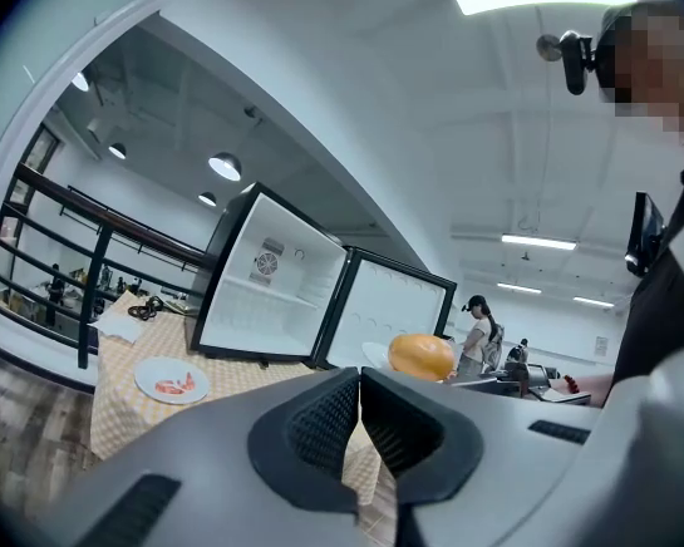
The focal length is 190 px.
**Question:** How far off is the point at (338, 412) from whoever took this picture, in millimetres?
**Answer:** 82 mm.

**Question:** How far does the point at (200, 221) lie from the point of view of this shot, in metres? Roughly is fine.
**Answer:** 3.95 m.

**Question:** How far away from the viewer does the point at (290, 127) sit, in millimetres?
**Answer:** 1251 mm.

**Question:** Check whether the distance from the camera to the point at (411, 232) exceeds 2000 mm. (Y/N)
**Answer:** Y.

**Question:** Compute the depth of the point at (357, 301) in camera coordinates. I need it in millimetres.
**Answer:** 661 mm.

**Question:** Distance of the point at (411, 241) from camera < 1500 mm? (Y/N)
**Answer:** N.

